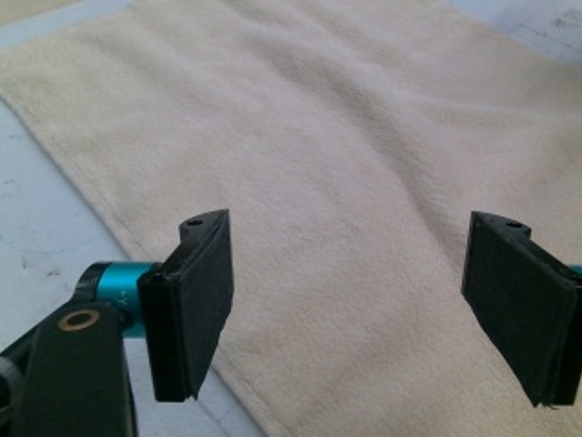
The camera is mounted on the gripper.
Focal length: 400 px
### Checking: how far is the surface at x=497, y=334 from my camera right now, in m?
0.087

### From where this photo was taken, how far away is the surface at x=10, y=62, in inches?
10.5

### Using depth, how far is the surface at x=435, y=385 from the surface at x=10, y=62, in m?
0.319

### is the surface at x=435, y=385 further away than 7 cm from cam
Yes.

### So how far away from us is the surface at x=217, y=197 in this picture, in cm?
21.1

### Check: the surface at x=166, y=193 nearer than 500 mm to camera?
Yes.

